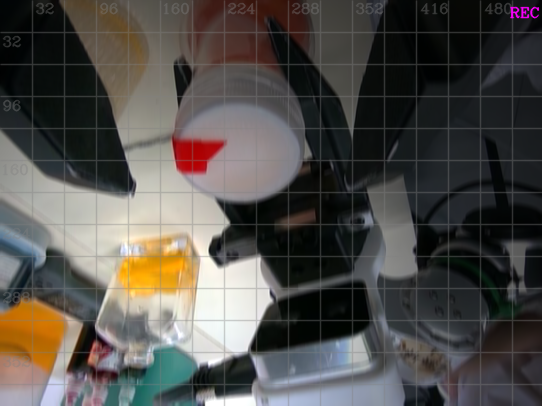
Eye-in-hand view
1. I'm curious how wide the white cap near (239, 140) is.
1.5 inches
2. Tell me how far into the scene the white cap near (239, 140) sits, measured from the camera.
3.9 inches
